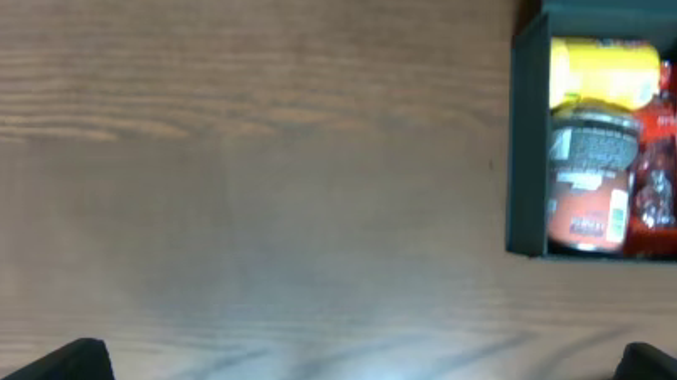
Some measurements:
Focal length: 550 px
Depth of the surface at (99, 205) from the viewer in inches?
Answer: 18.4 inches
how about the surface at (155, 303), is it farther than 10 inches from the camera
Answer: yep
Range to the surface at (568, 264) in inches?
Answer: 18.1 inches
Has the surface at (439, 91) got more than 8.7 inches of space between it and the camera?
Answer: yep
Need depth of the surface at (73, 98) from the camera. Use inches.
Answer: 18.6 inches
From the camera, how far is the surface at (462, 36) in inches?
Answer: 18.5 inches
